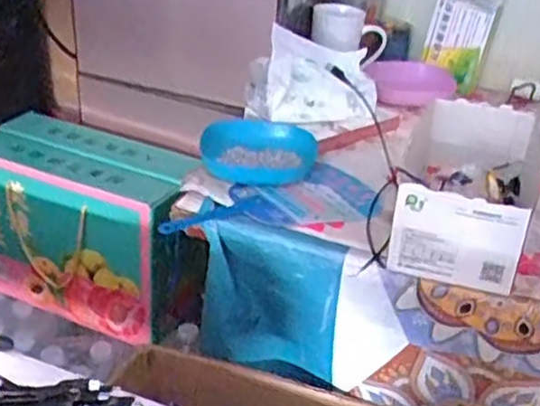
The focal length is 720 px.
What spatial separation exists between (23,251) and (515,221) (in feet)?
2.321

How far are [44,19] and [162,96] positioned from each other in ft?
0.670

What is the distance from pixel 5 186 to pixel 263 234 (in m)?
0.432

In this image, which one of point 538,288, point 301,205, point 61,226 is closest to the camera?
point 538,288

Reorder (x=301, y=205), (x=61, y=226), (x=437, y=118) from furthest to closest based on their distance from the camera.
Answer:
1. (x=61, y=226)
2. (x=437, y=118)
3. (x=301, y=205)

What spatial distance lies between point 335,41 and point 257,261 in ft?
1.286

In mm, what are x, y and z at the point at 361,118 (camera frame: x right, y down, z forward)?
(119, -110, 945)

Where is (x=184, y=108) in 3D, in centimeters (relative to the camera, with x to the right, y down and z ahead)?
(-12.1, -13.4, 103.8)

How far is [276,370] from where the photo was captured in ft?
2.871

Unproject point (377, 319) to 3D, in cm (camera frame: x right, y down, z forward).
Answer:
(11.1, 12.1, 74.1)

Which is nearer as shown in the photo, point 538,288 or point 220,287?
point 538,288

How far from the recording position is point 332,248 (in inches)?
29.08

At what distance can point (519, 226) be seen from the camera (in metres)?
0.638

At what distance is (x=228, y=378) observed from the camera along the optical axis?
843 millimetres

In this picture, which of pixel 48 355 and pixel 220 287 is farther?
pixel 48 355

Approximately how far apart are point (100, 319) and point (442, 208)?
0.578 m

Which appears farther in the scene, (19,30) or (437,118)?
(19,30)

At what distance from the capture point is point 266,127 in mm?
895

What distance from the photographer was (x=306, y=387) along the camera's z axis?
82.2 cm

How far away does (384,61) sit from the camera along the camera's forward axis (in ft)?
3.799

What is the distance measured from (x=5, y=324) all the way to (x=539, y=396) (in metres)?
0.763

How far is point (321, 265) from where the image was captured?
29.05 inches

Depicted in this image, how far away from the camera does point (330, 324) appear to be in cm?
78.0
